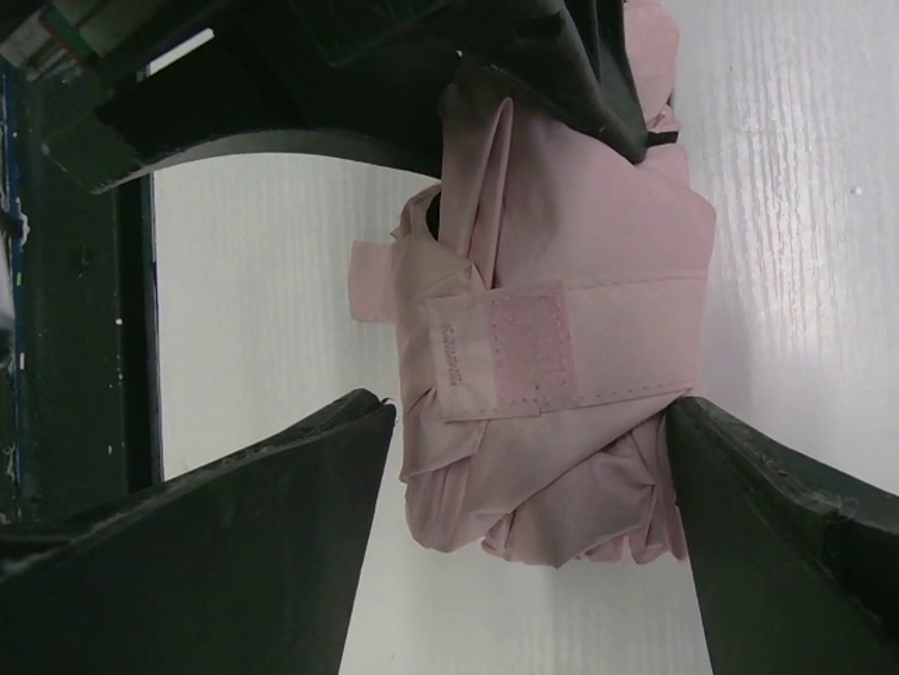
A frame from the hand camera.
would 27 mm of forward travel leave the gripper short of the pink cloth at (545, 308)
No

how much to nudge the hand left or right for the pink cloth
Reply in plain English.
From here, 5 mm to the right.

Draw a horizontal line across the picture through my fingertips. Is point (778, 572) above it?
No.

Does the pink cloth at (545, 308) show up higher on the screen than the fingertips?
Yes.

